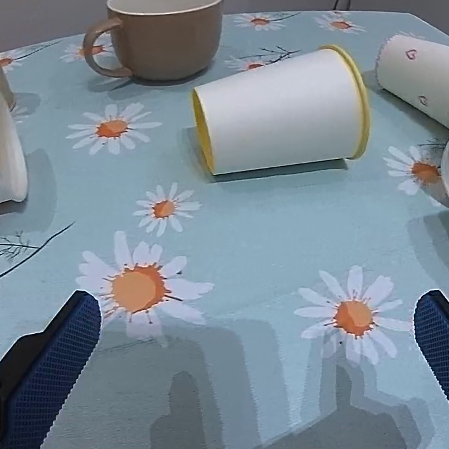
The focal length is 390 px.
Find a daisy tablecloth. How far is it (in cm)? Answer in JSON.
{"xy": [193, 280], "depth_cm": 18.4}
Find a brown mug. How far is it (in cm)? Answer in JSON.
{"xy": [161, 38], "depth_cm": 27.8}
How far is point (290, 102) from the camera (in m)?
0.209
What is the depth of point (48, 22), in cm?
79.6
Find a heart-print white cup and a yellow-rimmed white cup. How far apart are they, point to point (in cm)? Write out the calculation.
Heart-print white cup: pixel (435, 76), depth: about 26.5 cm
Yellow-rimmed white cup: pixel (282, 111), depth: about 20.9 cm
Difference across the image: about 12.7 cm
Depth difference = 26.5 - 20.9 = 5.6 cm
Distance = sqrt(difference across the image^2 + depth difference^2) = sqrt(12.7^2 + 5.6^2) = 13.9 cm
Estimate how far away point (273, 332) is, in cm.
16.7
